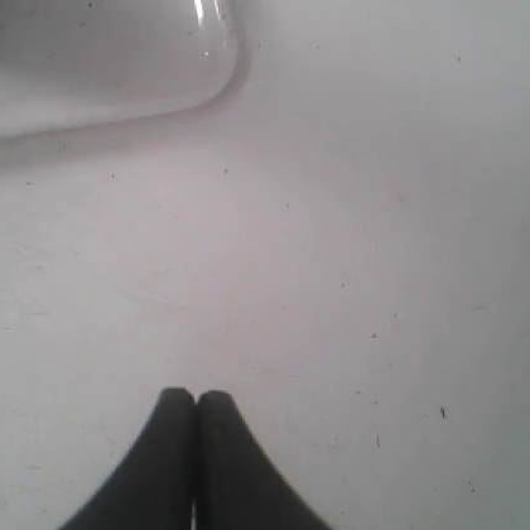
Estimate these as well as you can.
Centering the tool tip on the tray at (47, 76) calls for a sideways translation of 7 centimeters to the left.
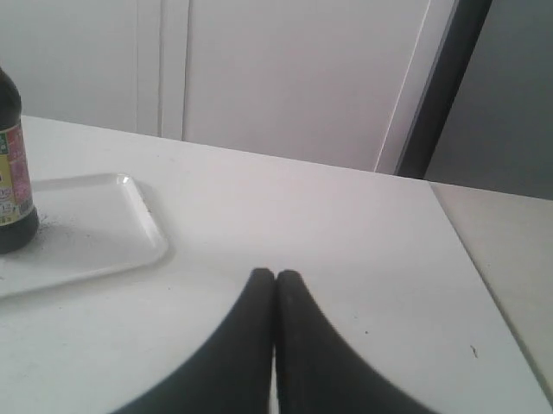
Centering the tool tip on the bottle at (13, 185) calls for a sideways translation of 24 centimeters to the left.
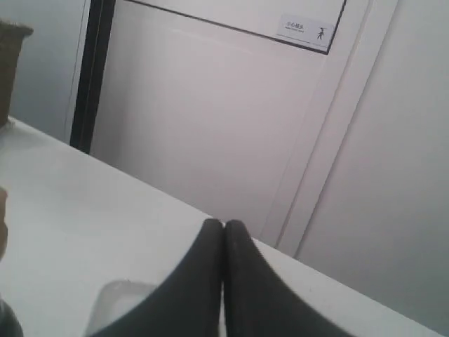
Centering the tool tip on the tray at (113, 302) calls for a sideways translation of 13 centimeters to the left.
